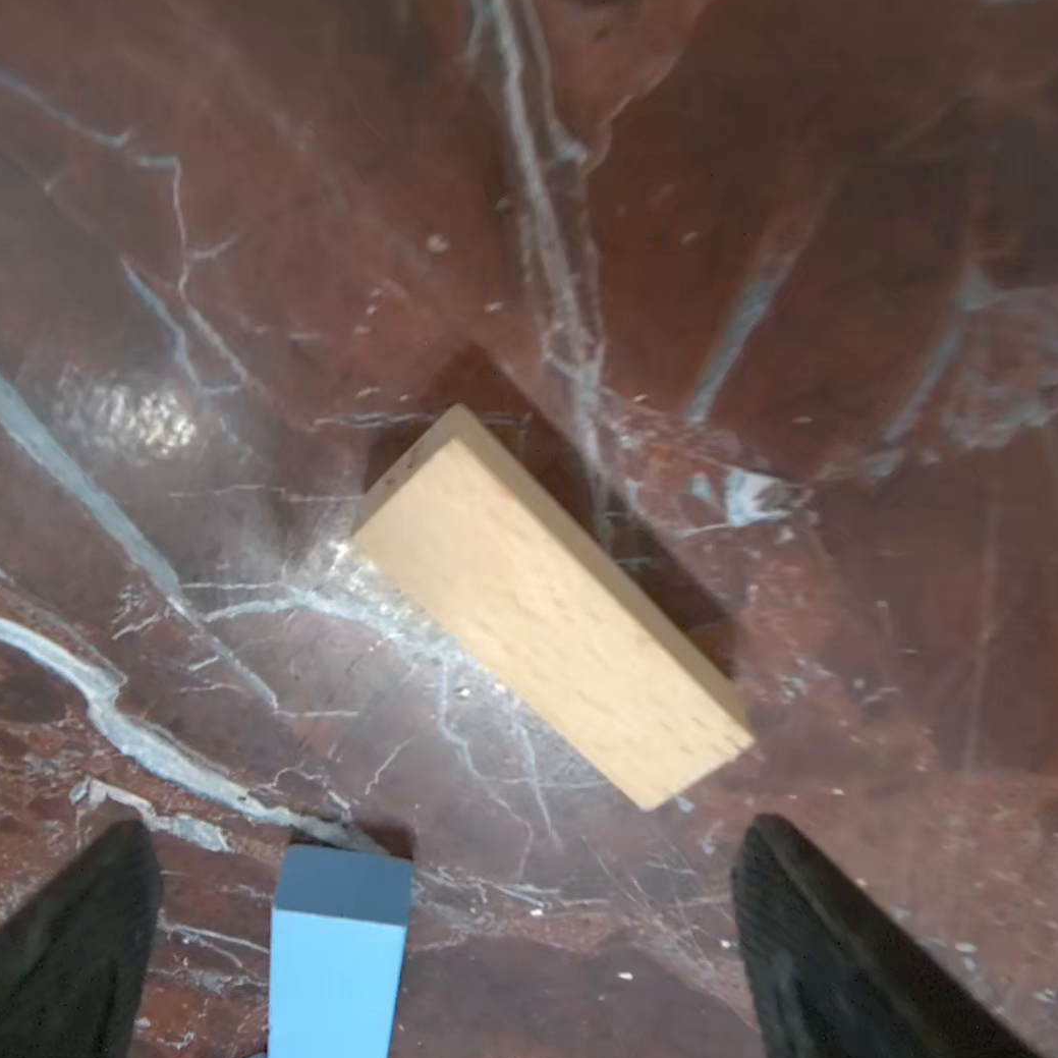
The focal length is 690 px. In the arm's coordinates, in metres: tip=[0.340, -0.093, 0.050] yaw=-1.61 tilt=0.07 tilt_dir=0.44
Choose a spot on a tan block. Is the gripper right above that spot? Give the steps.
Tan block: at (553, 604)
Spot straight below the gripper: (453, 651)
Gap right in the image ≈ 0.016 m
Gap up in the image ≈ 0.020 m
Image right, in the arm's axes = (cos(yaw), sin(yaw)) = (cos(-1.61), sin(-1.61)) = (-0.039, -0.999)
Image up, in the arm's axes = (-sin(yaw), cos(yaw)) = (0.999, -0.039)
Move = gap right * image right + gap up * image up = 0.016 * (-0.039, -0.999) + 0.020 * (0.999, -0.039) = (0.019, -0.017) m
New position = tip + move = (0.340, -0.093) + (0.019, -0.017) = (0.359, -0.110) m
Distance to move = sqrt(0.019^2 + (-0.017)^2) = 0.025 m
Lined up (within 0.02 m)? 0.025 >= 0.02, so no
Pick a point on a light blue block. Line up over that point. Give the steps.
Light blue block: at (340, 959)
Spot straight below the gripper: (453, 651)
Gap right in the image ≈ -0.024 m
Gap up in the image ≈ -0.067 m
Image right, in the arm's axes = (cos(yaw), sin(yaw)) = (cos(-1.61), sin(-1.61)) = (-0.039, -0.999)
Image up, in the arm's axes = (-sin(yaw), cos(yaw)) = (0.999, -0.039)
Move = gap right * image right + gap up * image up = -0.024 * (-0.039, -0.999) + (-0.067) * (0.999, -0.039) = (-0.066, 0.027) m
New position = tip + move = (0.340, -0.093) + (-0.066, 0.027) = (0.274, -0.066) m
Distance to move = sqrt((-0.066)^2 + 0.027^2) = 0.071 m
Lined up already (within 0.02 m)? 0.071 >= 0.02, so no
